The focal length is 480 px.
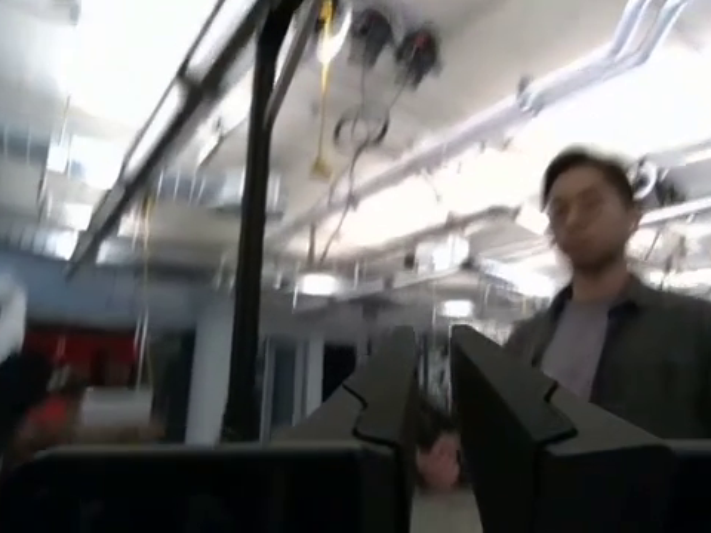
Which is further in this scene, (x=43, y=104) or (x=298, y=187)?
(x=298, y=187)

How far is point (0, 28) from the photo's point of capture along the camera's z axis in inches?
117.75

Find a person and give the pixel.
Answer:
(612, 341)

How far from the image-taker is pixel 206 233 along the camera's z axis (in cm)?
454.5

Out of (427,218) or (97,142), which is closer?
(97,142)

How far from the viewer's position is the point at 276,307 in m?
4.931

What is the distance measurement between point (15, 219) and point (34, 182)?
43.8 cm

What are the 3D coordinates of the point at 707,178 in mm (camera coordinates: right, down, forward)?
(2808, -706, 3596)

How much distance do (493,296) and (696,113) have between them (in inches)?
105.04

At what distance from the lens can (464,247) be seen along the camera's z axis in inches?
189.32

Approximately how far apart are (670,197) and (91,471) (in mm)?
4703

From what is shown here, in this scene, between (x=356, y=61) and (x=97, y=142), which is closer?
(x=356, y=61)

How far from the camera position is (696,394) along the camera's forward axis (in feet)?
2.266

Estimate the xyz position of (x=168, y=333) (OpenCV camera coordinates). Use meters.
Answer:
(-1.775, 0.643, 4.701)

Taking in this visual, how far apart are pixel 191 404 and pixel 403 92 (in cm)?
345.4

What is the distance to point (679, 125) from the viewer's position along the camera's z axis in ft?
10.508

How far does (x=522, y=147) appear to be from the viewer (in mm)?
3613

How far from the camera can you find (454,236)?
182.10 inches
